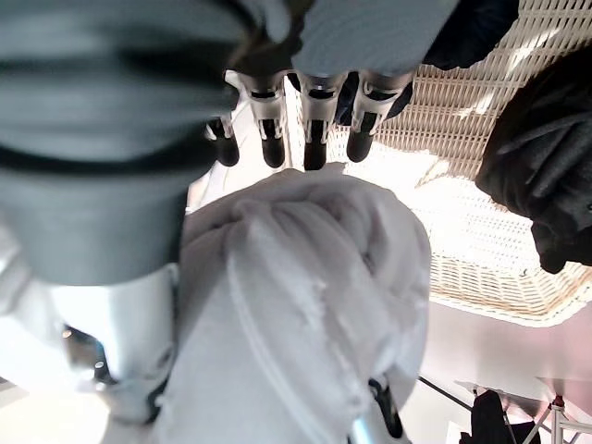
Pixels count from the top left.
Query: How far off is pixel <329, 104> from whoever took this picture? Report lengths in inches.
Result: 5.5 in
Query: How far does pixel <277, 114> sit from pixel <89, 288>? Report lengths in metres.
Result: 0.111 m
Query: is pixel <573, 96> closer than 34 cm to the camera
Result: yes
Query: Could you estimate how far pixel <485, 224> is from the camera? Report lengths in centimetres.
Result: 36.1 cm
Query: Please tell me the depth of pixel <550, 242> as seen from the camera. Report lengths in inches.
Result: 9.5 in
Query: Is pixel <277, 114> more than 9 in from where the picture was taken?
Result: no
